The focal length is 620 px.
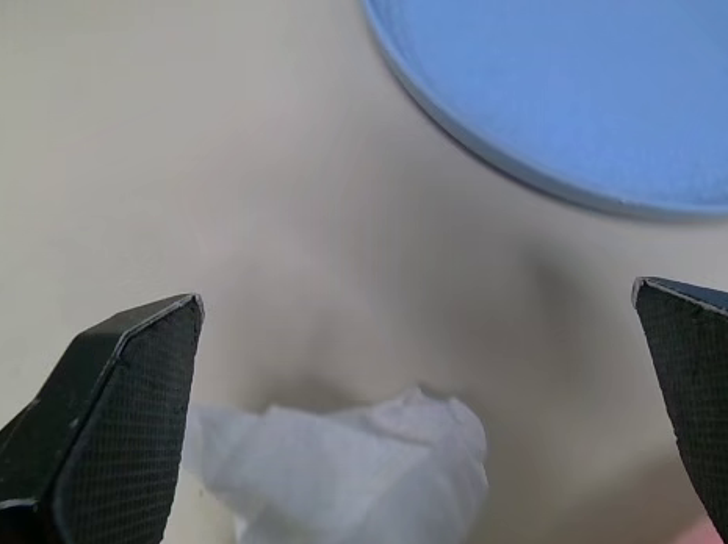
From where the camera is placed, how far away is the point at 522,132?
0.20m

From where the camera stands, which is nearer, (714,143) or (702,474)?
(702,474)

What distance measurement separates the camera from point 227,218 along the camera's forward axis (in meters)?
0.18

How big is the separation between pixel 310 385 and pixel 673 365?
8.8cm

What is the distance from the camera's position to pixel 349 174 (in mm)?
191

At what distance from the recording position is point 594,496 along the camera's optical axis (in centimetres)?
14.7

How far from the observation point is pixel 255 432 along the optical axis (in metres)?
0.14

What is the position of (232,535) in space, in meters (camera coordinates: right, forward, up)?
(-0.027, 0.126, -0.054)

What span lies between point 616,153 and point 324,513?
0.15m

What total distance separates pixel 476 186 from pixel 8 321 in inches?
5.42

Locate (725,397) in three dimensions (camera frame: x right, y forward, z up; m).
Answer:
(0.046, 0.078, -0.016)

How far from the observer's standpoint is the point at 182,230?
0.572 feet

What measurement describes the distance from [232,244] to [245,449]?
62 millimetres

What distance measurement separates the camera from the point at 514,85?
0.21m

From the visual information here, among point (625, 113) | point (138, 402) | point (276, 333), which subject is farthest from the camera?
point (625, 113)

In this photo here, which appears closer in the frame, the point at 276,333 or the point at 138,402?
the point at 138,402

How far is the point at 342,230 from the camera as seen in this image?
182 millimetres

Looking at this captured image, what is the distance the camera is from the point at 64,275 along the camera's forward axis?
0.16 meters

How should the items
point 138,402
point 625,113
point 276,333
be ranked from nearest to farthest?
point 138,402 → point 276,333 → point 625,113

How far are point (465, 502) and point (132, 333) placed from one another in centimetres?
8.5

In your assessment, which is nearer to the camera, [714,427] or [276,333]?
[714,427]

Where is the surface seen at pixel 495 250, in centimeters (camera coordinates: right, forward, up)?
(3.9, 18.5, 0.6)

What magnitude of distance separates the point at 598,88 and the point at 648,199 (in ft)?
0.19
